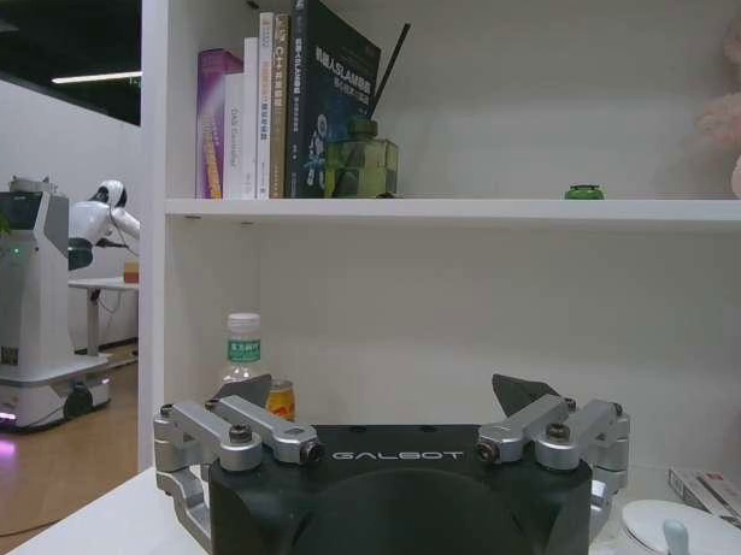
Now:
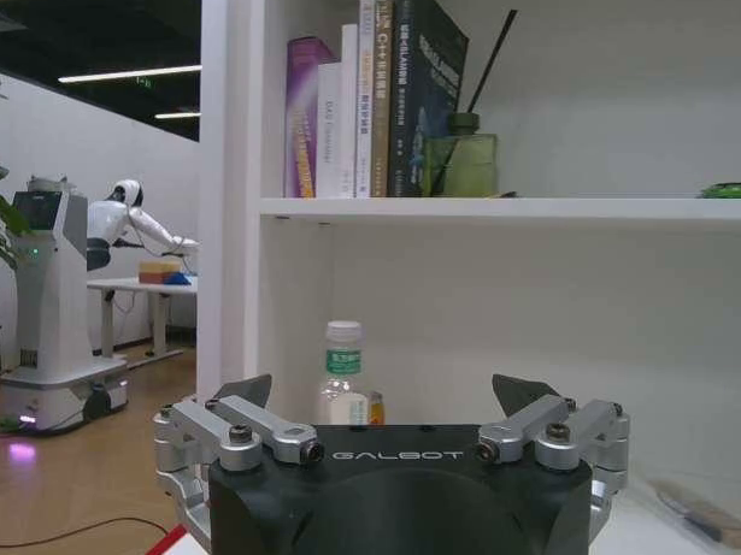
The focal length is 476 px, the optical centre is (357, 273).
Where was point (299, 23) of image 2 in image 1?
[218, 35]
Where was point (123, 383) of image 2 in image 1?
[105, 381]
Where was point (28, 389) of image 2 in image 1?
[8, 386]
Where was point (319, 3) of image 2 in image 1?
[241, 15]
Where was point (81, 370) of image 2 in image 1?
[62, 368]
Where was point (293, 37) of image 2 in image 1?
[202, 49]
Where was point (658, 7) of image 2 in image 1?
[548, 20]
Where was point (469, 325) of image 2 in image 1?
[384, 318]
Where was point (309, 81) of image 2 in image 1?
[217, 90]
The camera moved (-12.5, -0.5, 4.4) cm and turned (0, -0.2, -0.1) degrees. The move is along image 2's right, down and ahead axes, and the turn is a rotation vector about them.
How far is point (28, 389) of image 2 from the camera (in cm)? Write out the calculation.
Same point in image 1: (8, 386)
Lens distortion: small
Without the rotation = (8, 386) rotated by (0, 0.2, 0.1) degrees = (10, 385)
Parallax in x = 10 - 28 = -18 px
Pixels from centre = 10 - 357 = -347 px
Depth = (focal length × move right - pixels from centre × move ahead) / parallax = (476 × (-12.5) - (-347) × 4.4) / (-18) = (-5950 - (-1526.8)) / (-18) = -4423.2 / (-18) = 245.7 cm
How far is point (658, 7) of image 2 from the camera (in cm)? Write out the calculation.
Same point in image 1: (548, 20)
Lens distortion: small
Without the rotation = (548, 20) rotated by (0, 0.2, 0.1) degrees = (550, 20)
Parallax in x = 550 - 658 = -108 px
Pixels from centre = 550 - 357 = 193 px
Depth = (focal length × move right - pixels from centre × move ahead) / parallax = (476 × (-12.5) - 193 × 4.4) / (-108) = (-5950 - 849.2) / (-108) = -6799.2 / (-108) = 63.0 cm
